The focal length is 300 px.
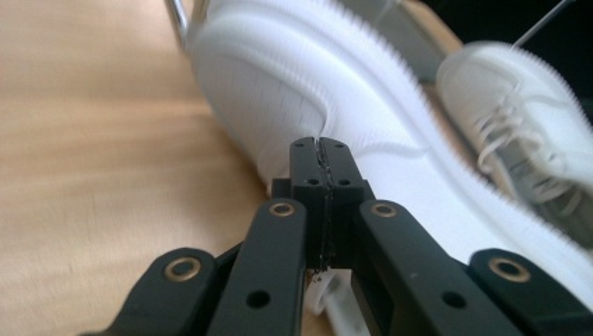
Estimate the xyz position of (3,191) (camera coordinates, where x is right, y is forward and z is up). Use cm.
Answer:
(-13.5, 13.9, -1.1)

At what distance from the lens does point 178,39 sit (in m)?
0.251

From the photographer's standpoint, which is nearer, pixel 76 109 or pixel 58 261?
pixel 58 261

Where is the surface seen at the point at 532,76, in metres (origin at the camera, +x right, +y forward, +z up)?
(0.259, 0.331, 0.101)

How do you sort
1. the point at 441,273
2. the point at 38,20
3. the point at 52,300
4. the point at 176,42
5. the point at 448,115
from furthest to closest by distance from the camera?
the point at 448,115 > the point at 176,42 > the point at 38,20 > the point at 52,300 > the point at 441,273

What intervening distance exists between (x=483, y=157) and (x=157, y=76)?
1.088 feet

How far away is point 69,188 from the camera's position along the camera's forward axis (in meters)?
0.151

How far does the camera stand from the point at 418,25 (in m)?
0.586

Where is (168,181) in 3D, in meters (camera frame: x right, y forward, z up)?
(-0.075, 0.177, -0.008)

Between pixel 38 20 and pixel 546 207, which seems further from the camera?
pixel 546 207

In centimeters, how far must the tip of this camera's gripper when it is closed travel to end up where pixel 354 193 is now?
2.7

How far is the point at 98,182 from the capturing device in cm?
15.9

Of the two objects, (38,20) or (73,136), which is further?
(38,20)

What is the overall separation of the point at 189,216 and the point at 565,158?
335 mm

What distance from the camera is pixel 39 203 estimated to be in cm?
14.2

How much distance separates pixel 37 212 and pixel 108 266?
0.042 m

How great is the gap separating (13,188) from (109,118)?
6.1cm

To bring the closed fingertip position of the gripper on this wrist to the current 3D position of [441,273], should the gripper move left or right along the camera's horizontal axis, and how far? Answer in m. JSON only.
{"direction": "right", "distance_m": 0.017}

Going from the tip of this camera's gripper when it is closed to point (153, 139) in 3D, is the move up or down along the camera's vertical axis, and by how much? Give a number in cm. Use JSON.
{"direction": "up", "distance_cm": 2.5}

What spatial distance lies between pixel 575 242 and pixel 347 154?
0.380 meters

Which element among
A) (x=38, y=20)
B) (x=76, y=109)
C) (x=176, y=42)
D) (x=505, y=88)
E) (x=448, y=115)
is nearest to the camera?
(x=76, y=109)

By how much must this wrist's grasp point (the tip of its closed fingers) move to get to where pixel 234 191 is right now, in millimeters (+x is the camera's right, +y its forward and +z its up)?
(-49, 80, -7)

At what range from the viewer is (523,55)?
0.351m

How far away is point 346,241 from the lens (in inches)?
3.55

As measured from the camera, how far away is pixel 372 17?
49.2 centimetres

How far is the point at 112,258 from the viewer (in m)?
0.143

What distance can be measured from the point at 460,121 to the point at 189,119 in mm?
326
